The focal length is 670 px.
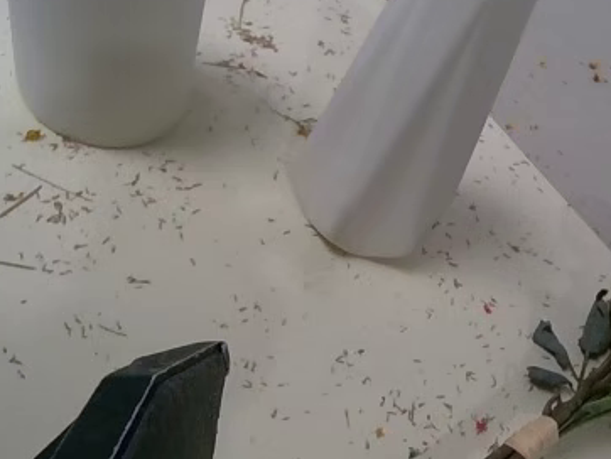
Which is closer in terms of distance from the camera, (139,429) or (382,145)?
(139,429)

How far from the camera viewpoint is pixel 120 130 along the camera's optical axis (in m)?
0.306

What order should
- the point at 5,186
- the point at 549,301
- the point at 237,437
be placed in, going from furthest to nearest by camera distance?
1. the point at 549,301
2. the point at 5,186
3. the point at 237,437

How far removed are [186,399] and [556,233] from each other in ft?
1.077

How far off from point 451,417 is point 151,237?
0.150 m

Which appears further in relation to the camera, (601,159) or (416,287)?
(601,159)

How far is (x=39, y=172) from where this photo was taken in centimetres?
29.5

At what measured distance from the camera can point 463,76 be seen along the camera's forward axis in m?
0.245

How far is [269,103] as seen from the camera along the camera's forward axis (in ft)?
1.197

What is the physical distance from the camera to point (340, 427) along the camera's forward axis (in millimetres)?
261

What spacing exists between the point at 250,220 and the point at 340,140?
0.188ft

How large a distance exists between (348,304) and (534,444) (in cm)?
10.1

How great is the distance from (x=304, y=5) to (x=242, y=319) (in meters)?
0.233

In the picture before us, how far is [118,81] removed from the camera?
28.5 cm

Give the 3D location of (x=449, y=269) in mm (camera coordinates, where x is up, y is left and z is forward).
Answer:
(-20, -73, 331)

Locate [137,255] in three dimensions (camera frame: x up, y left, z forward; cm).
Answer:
(-1.1, 6.9, 28.4)

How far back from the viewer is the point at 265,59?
0.385 metres

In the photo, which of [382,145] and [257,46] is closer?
[382,145]

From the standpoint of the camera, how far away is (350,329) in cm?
29.2

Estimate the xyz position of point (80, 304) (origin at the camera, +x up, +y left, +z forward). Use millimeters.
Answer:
(-29, 85, 262)

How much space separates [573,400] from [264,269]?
0.474 feet

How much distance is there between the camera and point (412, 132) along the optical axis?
26.2 centimetres

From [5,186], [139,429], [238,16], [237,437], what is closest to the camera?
[139,429]
